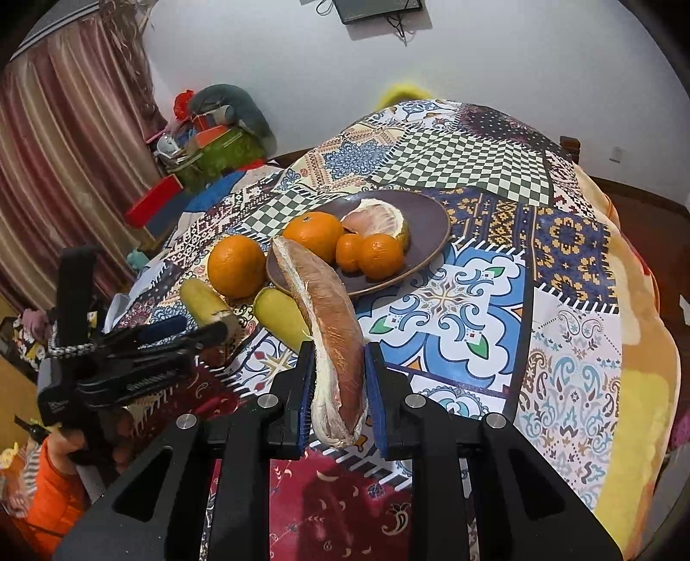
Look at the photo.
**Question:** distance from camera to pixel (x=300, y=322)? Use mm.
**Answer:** 195 millimetres

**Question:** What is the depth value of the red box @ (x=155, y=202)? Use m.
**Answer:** 0.925 metres

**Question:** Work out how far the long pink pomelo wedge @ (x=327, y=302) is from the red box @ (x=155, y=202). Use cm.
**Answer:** 118.1 centimetres

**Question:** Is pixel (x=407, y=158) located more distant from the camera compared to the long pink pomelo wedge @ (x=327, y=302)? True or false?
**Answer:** true

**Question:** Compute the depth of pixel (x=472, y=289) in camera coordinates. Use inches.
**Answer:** 7.5 inches

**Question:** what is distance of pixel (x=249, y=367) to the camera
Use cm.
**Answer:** 21.1 centimetres

